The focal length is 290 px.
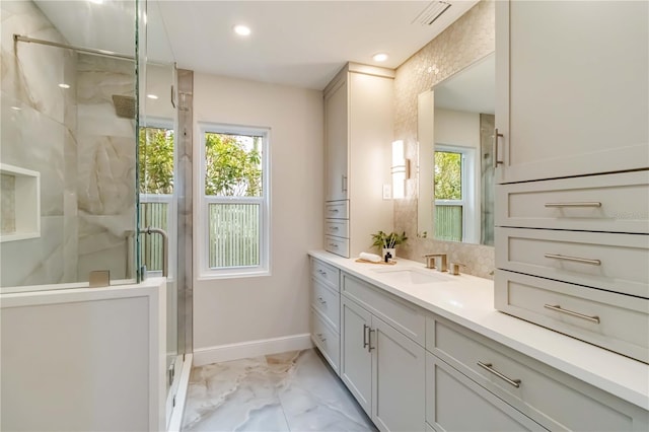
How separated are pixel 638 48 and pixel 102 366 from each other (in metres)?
1.91

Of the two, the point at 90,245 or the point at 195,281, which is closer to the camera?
the point at 90,245

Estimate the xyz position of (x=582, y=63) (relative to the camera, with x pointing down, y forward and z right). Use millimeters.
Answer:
(-452, 845, 764)

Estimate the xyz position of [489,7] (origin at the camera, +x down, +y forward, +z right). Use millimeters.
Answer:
(-1159, 1587, 916)

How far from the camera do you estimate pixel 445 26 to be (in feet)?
6.09

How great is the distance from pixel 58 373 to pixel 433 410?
1428mm

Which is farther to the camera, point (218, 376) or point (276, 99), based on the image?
point (276, 99)

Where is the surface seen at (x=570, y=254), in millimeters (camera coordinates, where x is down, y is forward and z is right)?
(116, 869, 749)

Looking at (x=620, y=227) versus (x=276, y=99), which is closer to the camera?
(x=620, y=227)

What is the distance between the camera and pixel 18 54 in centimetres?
135

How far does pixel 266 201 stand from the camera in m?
2.75

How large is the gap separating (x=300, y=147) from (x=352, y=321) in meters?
1.67

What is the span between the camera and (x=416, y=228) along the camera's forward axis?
2.22 meters

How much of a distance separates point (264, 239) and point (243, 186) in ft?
1.82

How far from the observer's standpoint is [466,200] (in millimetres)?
1828

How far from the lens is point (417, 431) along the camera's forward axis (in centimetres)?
130

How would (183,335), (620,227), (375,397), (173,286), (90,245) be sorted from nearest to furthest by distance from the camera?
(620,227) < (90,245) < (375,397) < (173,286) < (183,335)

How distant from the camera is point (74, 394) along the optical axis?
3.32 feet

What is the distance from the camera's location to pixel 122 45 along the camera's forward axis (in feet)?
5.23

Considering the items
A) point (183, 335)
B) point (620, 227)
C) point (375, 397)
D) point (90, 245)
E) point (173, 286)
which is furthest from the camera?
point (183, 335)

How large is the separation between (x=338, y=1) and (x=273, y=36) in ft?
1.80

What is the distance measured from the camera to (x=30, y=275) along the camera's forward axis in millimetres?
1189

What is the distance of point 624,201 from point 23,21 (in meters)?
2.51
